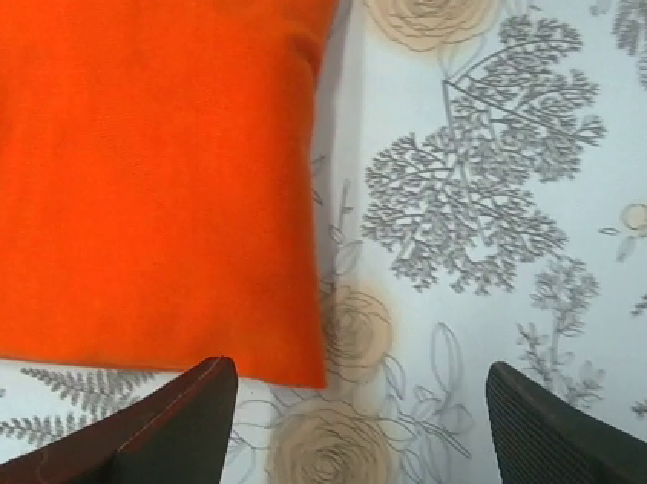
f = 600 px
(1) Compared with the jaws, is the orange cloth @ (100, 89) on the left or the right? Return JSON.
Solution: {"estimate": "left"}
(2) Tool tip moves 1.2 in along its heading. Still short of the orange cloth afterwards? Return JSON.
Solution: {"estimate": true}
